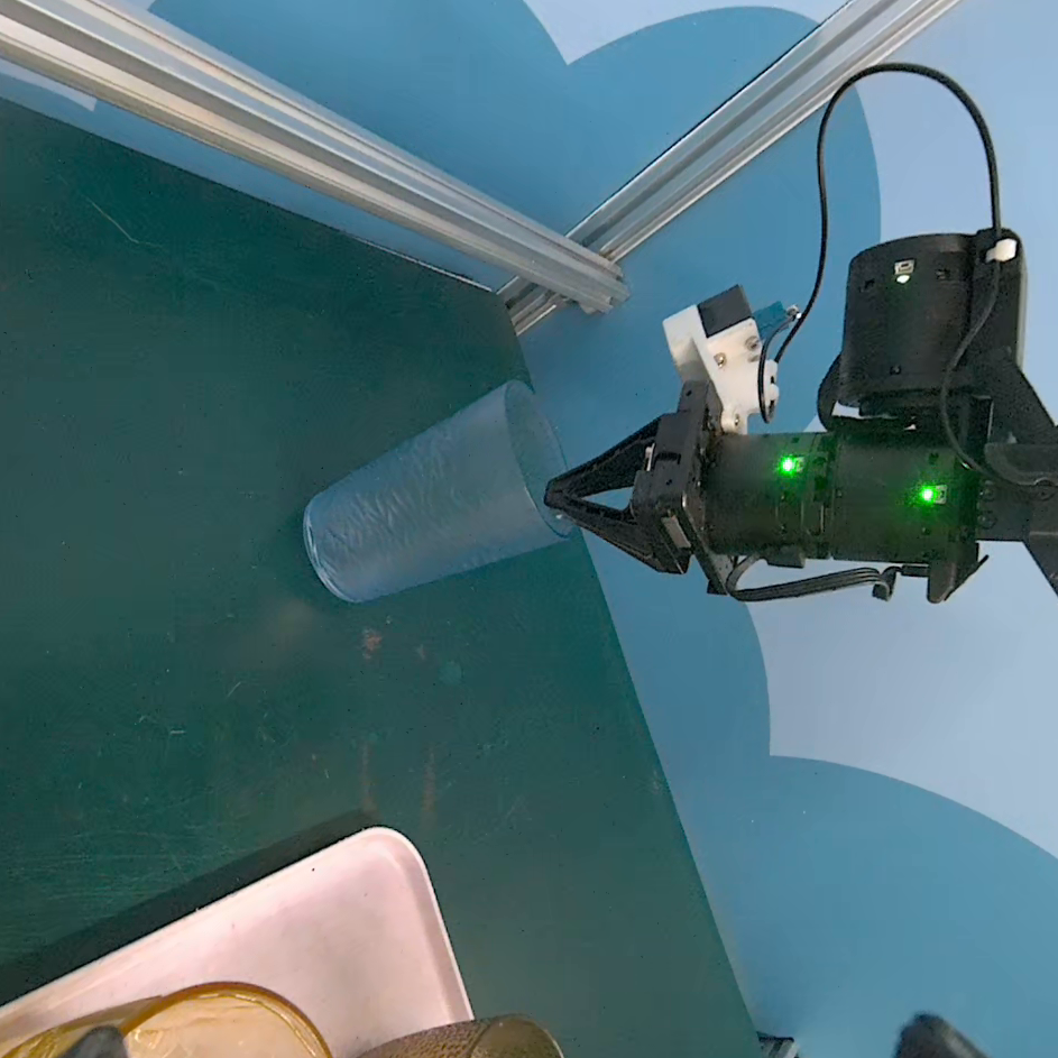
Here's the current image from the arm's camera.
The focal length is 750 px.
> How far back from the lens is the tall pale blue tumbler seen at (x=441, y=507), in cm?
That's 39.2 cm.
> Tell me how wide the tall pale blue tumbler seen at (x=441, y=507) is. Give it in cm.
About 7.3 cm across.
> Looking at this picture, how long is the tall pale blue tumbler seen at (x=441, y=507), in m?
My estimate is 0.155 m.
